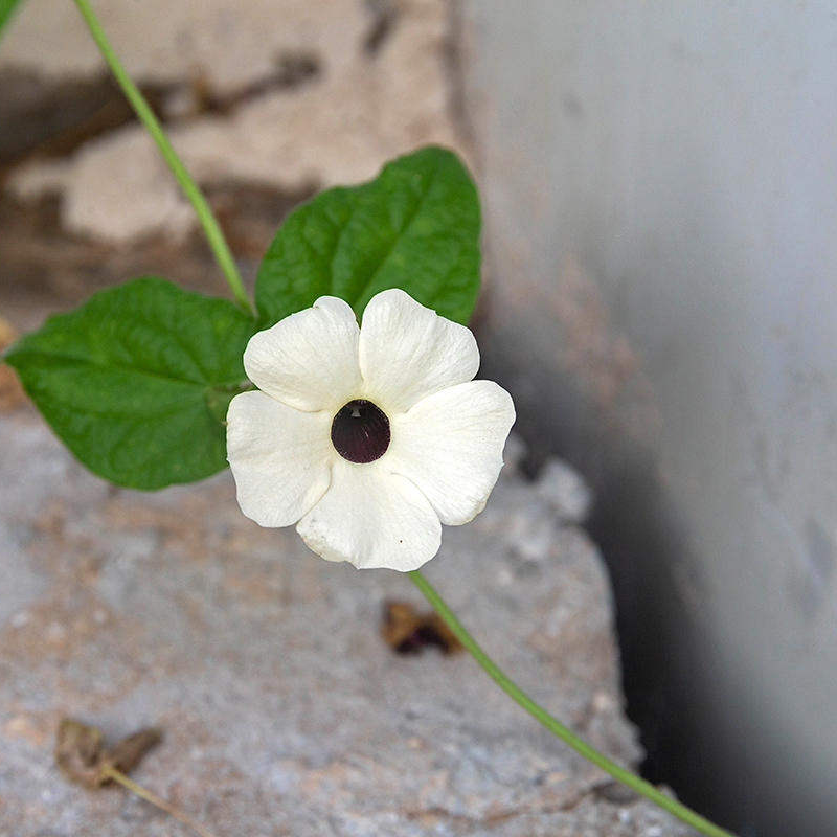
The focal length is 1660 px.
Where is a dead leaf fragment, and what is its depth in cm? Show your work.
Position in the image: (95, 755)
Endpoints: (55, 754), (159, 741)
Size in pixels = √((159 − 55)² + (754 − 741)²) = 105 px
Actual size ≈ 1.7 cm
Depth = focal length × actual size ÷ size in pixels = 1660 × 1.7 ÷ 105 = 26.9 cm
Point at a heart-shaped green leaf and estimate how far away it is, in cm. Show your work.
Position in the image: (138, 379)
Endpoints: (20, 379), (248, 384)
Size in pixels = √((248 − 20)² + (384 − 379)²) = 228 px
Actual size ≈ 3.6 cm
Depth = focal length × actual size ÷ size in pixels = 1660 × 3.6 ÷ 228 = 26.2 cm
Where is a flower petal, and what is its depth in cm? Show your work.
Position in the image: (371, 520)
Endpoints: (313, 507), (442, 535)
Size in pixels = √((442 − 313)² + (535 − 507)²) = 132 px
Actual size ≈ 1.8 cm
Depth = focal length × actual size ÷ size in pixels = 1660 × 1.8 ÷ 132 = 22.6 cm
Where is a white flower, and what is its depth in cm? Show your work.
Position in the image: (366, 429)
Endpoints: (228, 422), (504, 436)
Size in pixels = √((504 − 228)² + (436 − 422)²) = 276 px
Actual size ≈ 3.8 cm
Depth = focal length × actual size ÷ size in pixels = 1660 × 3.8 ÷ 276 = 22.9 cm
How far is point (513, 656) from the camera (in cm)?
30.1
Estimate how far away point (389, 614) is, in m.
0.306
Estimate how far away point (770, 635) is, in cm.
29.1
